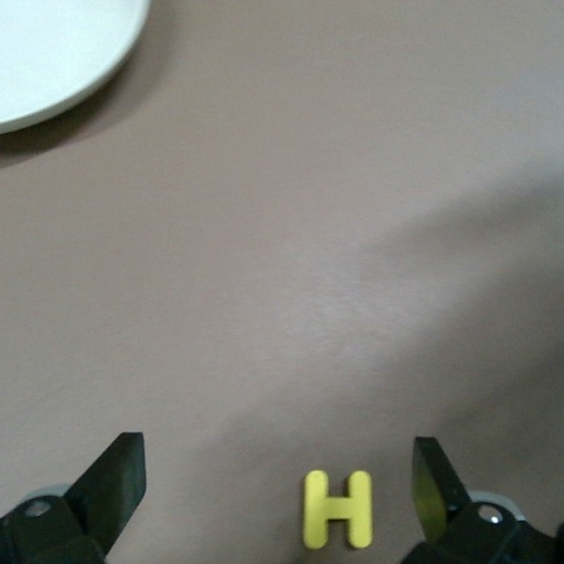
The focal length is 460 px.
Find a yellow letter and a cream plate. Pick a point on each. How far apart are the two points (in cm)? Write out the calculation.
Yellow letter: at (321, 508), depth ~ 20.1 cm
Cream plate: at (13, 64), depth ~ 25.3 cm
Gap across the image ~ 28.1 cm
Depth gap = 25.3 - 20.1 = 5.2 cm
Straight-line distance = sqrt(gap across the image**2 + depth gap**2) = sqrt(28.1**2 + 5.2**2) = 28.6 cm
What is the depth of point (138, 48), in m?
0.273
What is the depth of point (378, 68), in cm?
30.0
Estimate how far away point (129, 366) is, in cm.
21.5
